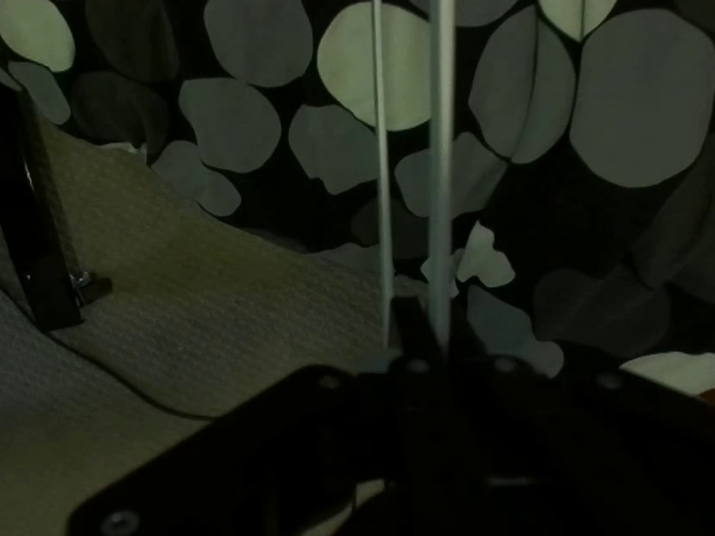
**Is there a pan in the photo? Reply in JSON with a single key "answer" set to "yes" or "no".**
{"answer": "no"}

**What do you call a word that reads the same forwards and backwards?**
A palindrome

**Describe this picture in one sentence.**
A dim view shows dark gripper parts and two thin upright metal rods in front of a textured surface and a black fabric with rounded pale shapes.

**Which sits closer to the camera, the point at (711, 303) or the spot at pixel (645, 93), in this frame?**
The spot at pixel (645, 93) is closest.

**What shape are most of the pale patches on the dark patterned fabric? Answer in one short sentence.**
Most of them are rounded, like ovals or pebbles.

